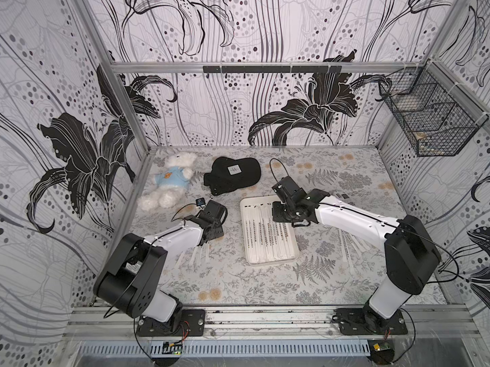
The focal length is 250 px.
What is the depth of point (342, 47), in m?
0.907
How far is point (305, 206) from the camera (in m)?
0.624
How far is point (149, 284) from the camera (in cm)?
46.3
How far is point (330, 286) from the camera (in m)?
0.821
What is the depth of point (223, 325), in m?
0.762
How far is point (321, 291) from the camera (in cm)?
81.2
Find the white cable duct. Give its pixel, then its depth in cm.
(86, 349), 72.3 cm
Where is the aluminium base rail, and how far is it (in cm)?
(223, 321), 77.2 cm
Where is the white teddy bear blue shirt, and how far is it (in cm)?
(172, 181), 101.8 cm
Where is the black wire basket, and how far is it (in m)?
(435, 112), 0.906 m
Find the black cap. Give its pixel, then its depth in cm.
(226, 174), 108.7 cm
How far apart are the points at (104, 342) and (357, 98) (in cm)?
126.9
